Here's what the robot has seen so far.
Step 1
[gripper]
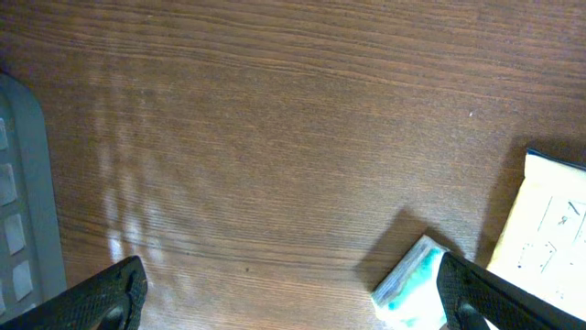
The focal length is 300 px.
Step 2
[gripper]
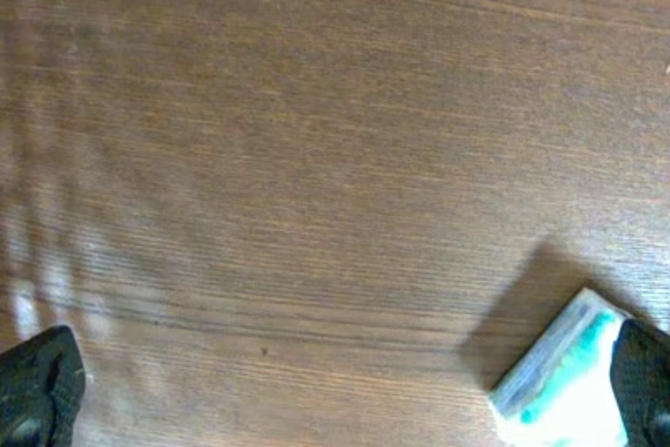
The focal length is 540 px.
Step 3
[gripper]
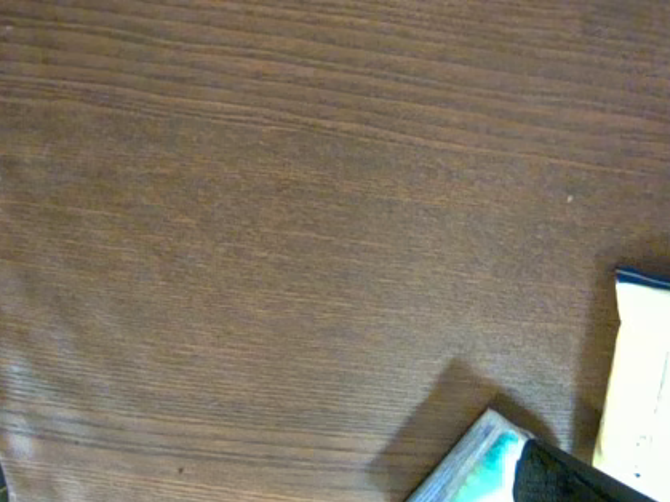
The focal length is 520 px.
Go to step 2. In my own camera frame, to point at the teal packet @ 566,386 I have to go down.
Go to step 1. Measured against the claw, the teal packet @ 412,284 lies right.
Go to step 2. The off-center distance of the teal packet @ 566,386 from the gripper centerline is 0.097 m right.
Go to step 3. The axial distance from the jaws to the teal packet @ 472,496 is 0.101 m.
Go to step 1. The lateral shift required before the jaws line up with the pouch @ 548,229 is 0.212 m right.
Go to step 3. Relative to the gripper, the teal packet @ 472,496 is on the right.
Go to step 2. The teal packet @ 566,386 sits 0.242 m from the camera.
